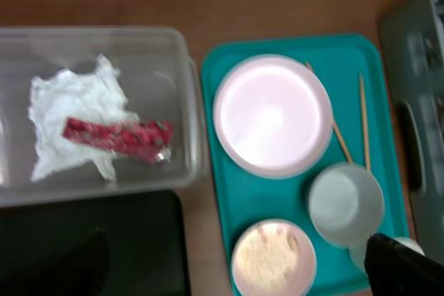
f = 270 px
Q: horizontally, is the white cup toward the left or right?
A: right
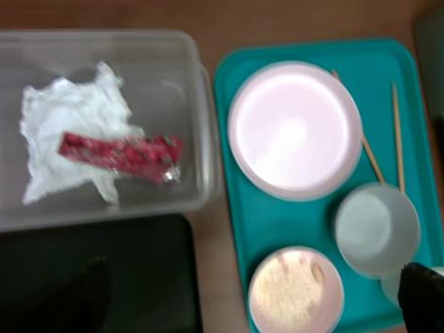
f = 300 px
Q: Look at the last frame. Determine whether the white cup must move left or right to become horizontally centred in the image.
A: left
